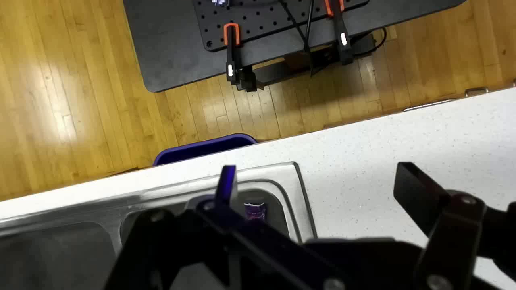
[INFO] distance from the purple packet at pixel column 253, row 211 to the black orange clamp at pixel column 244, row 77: 0.298 m
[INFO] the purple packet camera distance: 0.667 m
